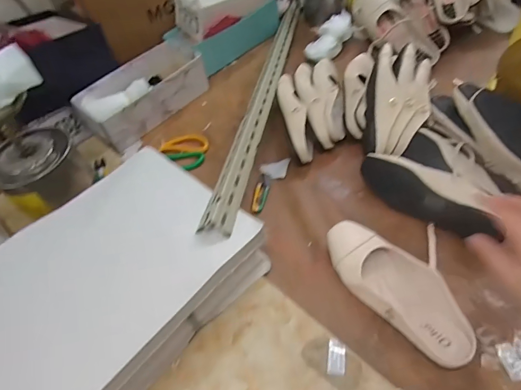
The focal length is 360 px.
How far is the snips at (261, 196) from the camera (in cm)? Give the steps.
Edges: (266, 175), (254, 214)
Actual span ~ 7.3 cm
Apparent span = sqrt((266 - 254)**2 + (214 - 175)**2) = 41 px
Depth = focal length * actual span / apparent span = 360 * 7.3 / 41 = 64.1 cm
